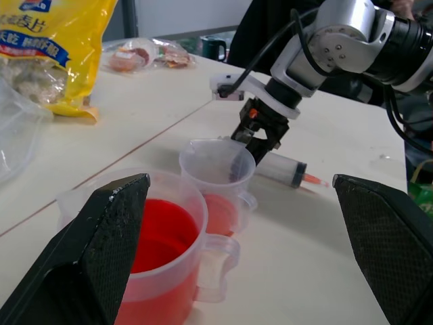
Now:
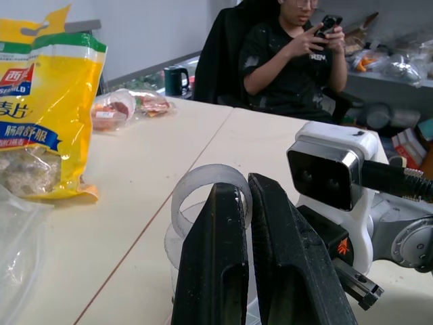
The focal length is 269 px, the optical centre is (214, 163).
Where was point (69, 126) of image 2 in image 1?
[80, 47]
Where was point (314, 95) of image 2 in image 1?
[350, 80]
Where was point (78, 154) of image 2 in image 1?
[85, 76]
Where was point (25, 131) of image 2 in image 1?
[38, 43]
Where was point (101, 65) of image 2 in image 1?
out of view
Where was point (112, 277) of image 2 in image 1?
[88, 181]
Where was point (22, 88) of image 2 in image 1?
[43, 5]
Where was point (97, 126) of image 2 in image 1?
[115, 65]
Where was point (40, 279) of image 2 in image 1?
[26, 170]
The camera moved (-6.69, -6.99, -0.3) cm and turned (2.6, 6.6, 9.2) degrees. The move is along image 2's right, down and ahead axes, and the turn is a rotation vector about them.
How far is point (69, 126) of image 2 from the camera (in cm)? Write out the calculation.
Match in image 1: (80, 47)
Lens distortion: small
Corrected for the turn = (80, 47) rotated by (-2.6, -6.6, -9.2) degrees = (24, 80)
Shift in y = 80 − 126 = -46 px
Pixels from centre = 80 − 163 = -83 px
Depth = (focal length × move down − pixels from centre × move ahead) / shift = (269 × (-6.99) − (-83) × (-0.3)) / (-46) = (-1880.31 − 24.9) / (-46) = -1905.21 / (-46) = 41.4 cm
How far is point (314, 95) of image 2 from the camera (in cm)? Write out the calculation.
Match in image 1: (350, 80)
Lens distortion: small
Corrected for the turn = (350, 80) rotated by (-2.6, -6.6, -9.2) degrees = (299, 80)
Shift in x = 299 − 314 = -15 px
Pixels from centre = 299 − 214 = 85 px
Depth = (focal length × move right − pixels from centre × move ahead) / shift = (269 × (-6.69) − 85 × (-0.3)) / (-15) = (-1799.61 − (-25.5)) / (-15) = -1774.11 / (-15) = 118.3 cm
